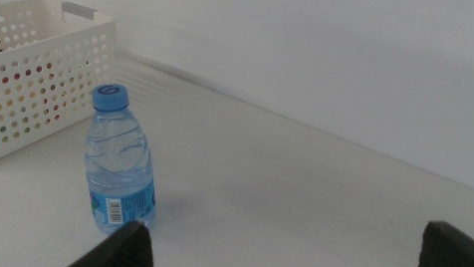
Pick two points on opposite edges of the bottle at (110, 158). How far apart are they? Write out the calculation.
Actual span ≈ 6.3 cm
Edge pixels: (84, 163), (150, 152)
Span in pixels = √((150 − 84)² + (163 − 152)²) = 67 px
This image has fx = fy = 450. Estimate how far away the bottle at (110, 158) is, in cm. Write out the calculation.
Depth = focal length × actual span ÷ span in pixels = 450 × 6.3 ÷ 67 = 42.3 cm
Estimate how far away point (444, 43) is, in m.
0.553
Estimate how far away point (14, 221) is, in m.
0.499
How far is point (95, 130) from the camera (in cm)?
42.8
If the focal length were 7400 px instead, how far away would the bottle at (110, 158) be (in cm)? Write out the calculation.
Depth = focal length × actual span ÷ span in pixels = 7400 × 6.3 ÷ 67 = 695.8 cm
